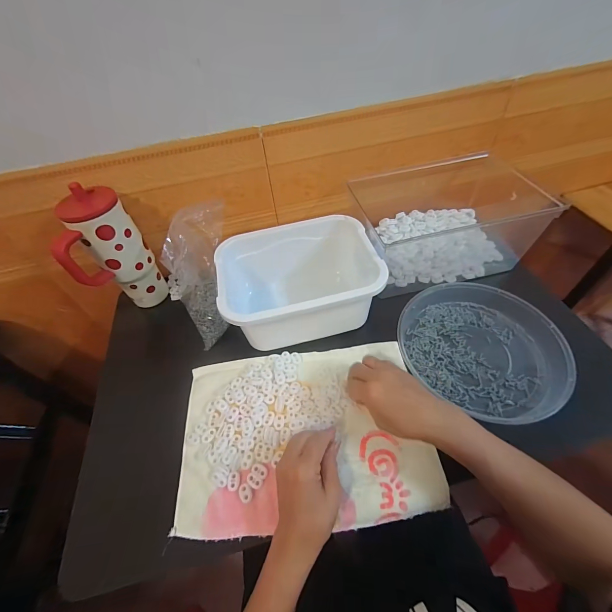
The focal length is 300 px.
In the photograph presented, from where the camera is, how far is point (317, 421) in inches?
16.63

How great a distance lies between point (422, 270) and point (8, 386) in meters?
0.939

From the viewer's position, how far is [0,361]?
64.7 cm

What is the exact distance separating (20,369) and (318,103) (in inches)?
44.45

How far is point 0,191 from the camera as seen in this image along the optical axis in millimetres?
474

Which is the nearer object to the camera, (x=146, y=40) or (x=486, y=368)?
(x=486, y=368)

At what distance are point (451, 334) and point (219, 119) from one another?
86.9 cm

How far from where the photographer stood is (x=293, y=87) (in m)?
0.972

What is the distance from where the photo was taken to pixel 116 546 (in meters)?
0.396

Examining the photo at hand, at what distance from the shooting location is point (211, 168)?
1.703 ft

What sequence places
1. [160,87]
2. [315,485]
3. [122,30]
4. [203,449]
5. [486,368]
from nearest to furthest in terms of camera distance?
1. [315,485]
2. [203,449]
3. [486,368]
4. [122,30]
5. [160,87]

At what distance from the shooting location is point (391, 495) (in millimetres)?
366

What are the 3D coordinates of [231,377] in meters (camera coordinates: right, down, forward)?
(-0.119, 0.115, 0.482)

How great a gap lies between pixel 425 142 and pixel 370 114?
0.451ft

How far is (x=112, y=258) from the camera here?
496mm

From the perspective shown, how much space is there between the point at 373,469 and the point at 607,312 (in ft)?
5.717

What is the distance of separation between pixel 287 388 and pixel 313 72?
102.4 cm

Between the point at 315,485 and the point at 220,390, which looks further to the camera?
the point at 220,390

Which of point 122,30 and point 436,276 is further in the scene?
point 122,30

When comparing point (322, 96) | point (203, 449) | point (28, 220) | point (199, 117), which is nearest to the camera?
point (203, 449)

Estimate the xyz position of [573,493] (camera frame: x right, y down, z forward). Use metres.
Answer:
(0.264, 0.184, 0.297)

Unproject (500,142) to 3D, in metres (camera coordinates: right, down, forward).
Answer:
(0.393, -0.331, 0.609)

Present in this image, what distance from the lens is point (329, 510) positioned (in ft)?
1.044
